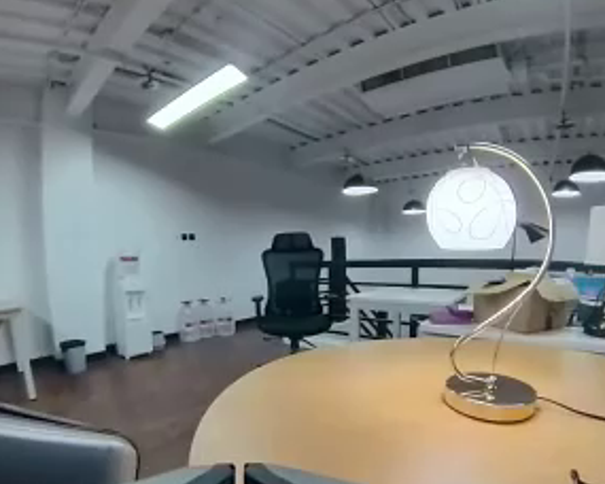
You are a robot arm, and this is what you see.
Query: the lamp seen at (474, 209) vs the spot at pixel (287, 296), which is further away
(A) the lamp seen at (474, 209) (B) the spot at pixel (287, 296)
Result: (B) the spot at pixel (287, 296)
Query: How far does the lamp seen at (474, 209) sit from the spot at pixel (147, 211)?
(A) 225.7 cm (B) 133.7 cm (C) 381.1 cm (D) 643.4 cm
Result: (C) 381.1 cm
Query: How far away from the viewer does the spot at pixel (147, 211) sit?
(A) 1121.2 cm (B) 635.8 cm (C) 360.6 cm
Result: (C) 360.6 cm
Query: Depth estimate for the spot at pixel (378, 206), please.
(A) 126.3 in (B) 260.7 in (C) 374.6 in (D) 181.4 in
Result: (B) 260.7 in
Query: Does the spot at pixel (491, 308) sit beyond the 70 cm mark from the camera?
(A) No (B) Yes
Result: (B) Yes
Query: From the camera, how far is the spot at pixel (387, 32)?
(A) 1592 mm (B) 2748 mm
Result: (B) 2748 mm
